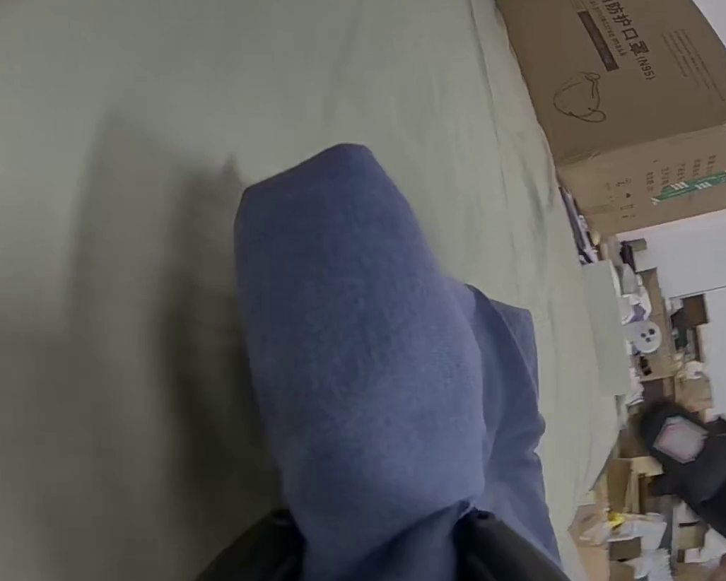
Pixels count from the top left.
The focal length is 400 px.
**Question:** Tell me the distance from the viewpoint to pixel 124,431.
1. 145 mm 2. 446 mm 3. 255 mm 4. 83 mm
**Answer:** 4

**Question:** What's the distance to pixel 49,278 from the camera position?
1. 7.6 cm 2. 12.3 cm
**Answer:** 1

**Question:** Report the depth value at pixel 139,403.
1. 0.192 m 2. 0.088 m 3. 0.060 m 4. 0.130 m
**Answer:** 2

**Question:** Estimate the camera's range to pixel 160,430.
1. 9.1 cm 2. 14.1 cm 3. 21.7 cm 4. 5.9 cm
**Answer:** 1

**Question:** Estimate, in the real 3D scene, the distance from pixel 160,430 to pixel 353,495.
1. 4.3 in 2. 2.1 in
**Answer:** 2

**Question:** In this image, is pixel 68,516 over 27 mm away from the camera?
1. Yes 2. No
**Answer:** 1

